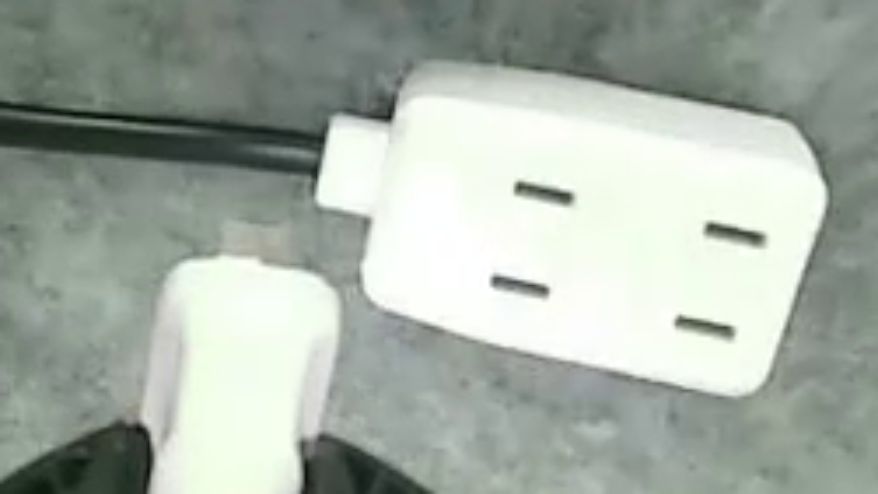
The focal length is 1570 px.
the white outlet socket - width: 1.3 in
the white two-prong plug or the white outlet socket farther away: the white outlet socket
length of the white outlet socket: 2.3 in
